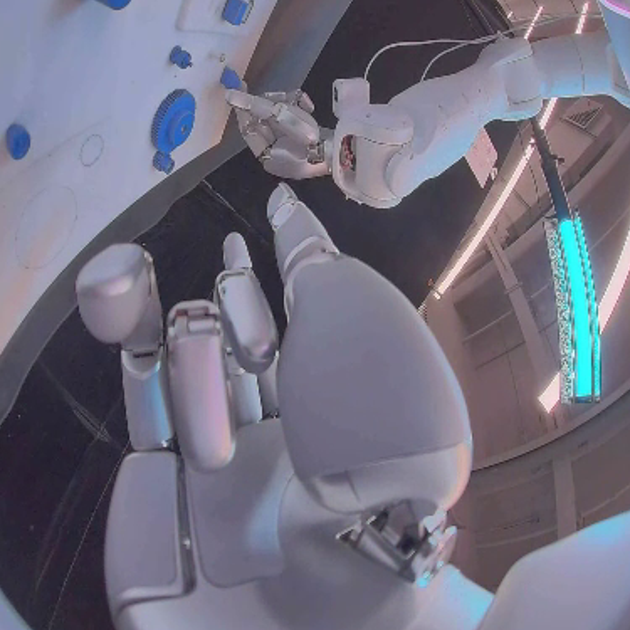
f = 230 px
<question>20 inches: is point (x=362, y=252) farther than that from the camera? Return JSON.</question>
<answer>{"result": true}</answer>
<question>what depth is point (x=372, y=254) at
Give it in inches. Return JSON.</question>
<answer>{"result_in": 42.3}</answer>
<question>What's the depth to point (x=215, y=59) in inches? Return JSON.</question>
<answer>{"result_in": 6.8}</answer>
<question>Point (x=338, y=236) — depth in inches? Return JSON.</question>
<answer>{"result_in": 40.7}</answer>
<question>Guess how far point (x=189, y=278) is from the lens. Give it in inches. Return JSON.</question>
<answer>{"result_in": 30.5}</answer>
